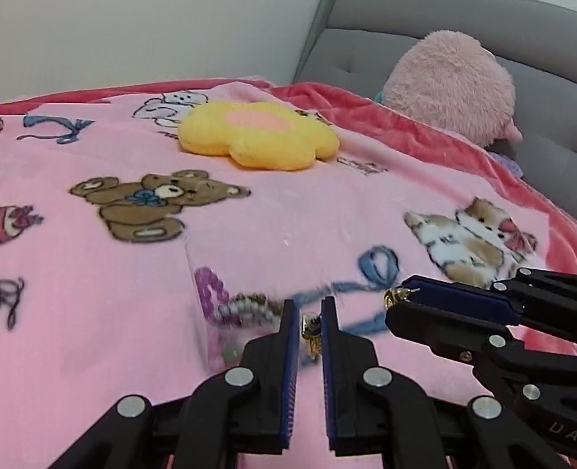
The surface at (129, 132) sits 61.4 cm from the camera.
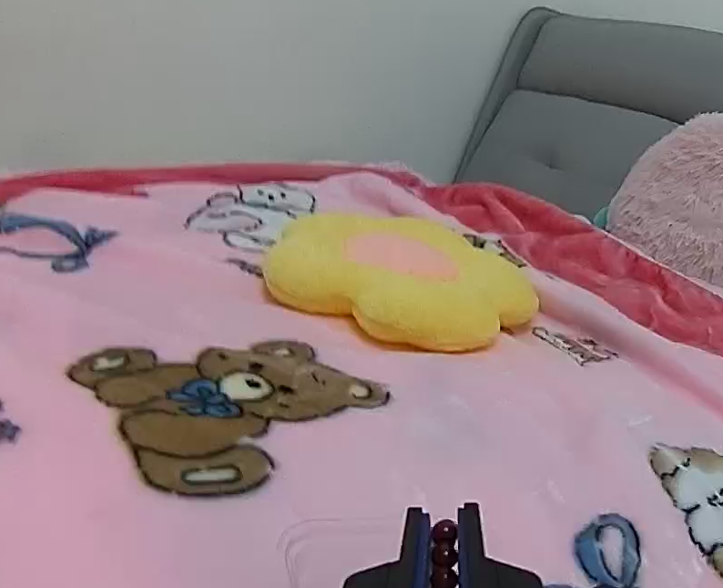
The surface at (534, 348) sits 57.6 cm from the camera.
